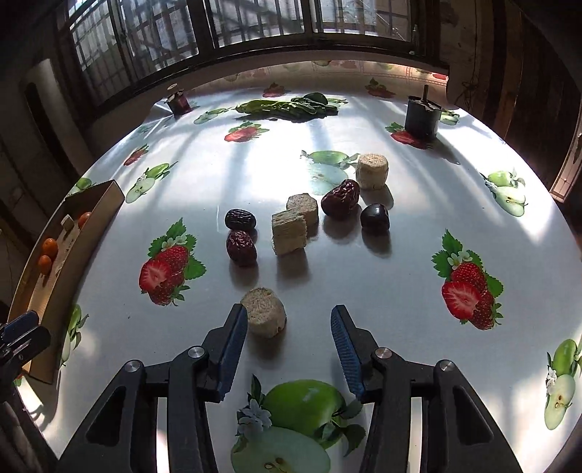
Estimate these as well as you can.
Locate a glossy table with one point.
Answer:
x=363, y=276
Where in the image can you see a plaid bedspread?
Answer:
Plaid bedspread not found.
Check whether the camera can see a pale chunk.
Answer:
Yep.
